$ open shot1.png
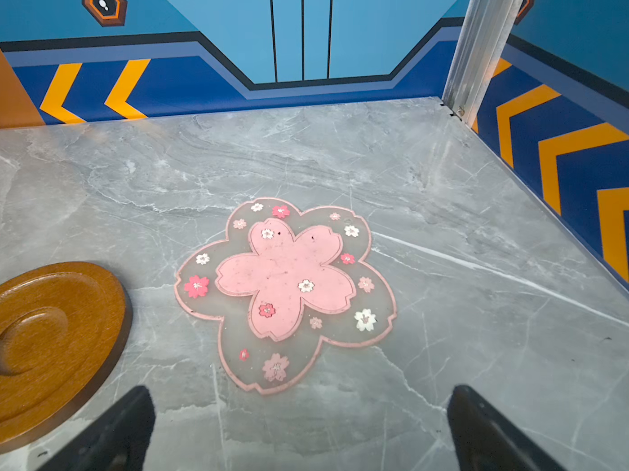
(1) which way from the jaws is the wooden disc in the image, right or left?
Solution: left
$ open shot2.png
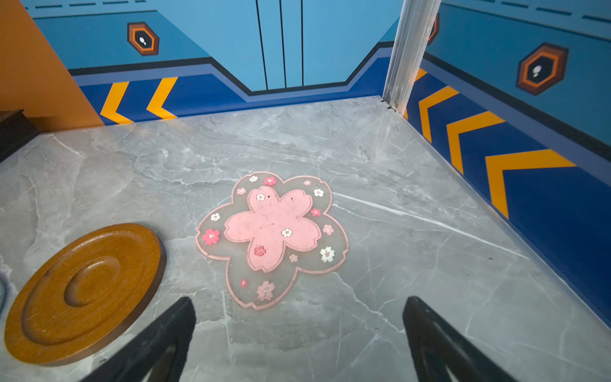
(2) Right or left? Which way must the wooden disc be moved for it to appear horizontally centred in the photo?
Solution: right
